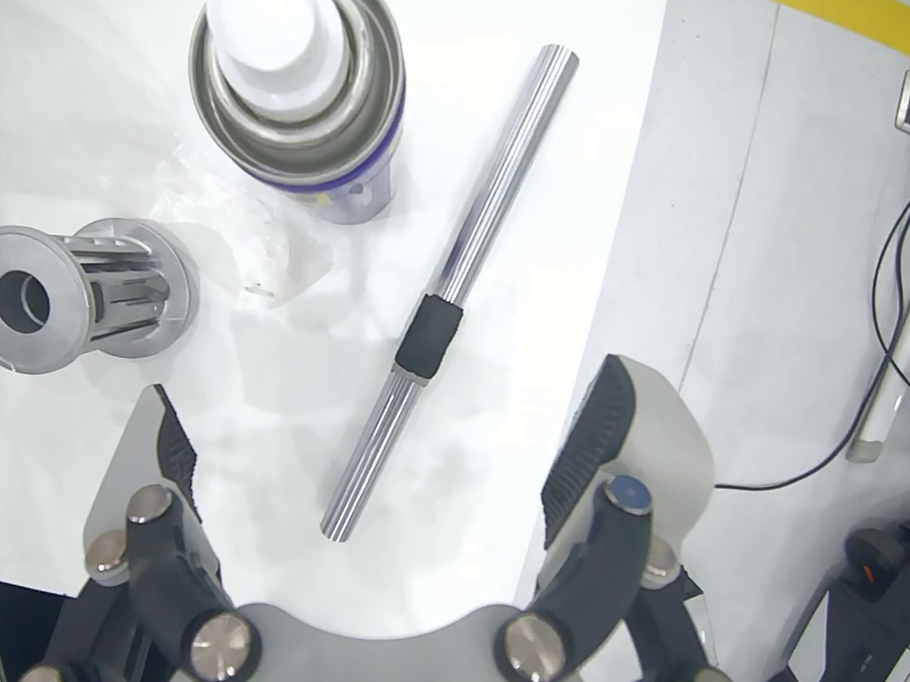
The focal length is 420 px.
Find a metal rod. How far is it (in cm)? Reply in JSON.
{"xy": [453, 293], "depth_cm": 17.8}
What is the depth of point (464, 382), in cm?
19.9
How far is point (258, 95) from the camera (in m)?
0.074
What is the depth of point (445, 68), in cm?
16.8
